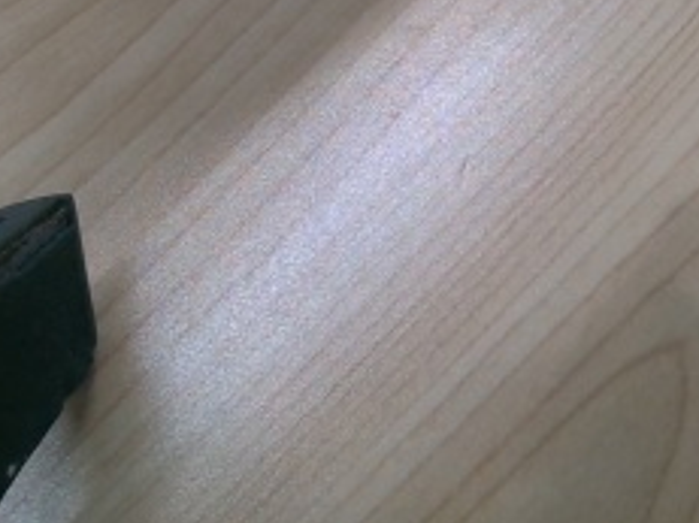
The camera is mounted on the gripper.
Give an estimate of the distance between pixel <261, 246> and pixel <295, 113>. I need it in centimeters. 2.6 cm
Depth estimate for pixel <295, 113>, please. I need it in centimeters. 11.6 cm
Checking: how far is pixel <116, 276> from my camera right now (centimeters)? 10.6 cm
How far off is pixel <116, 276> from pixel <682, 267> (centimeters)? 9.1 cm
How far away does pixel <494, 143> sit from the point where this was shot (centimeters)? 11.3 cm
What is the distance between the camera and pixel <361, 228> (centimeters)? 10.8 cm
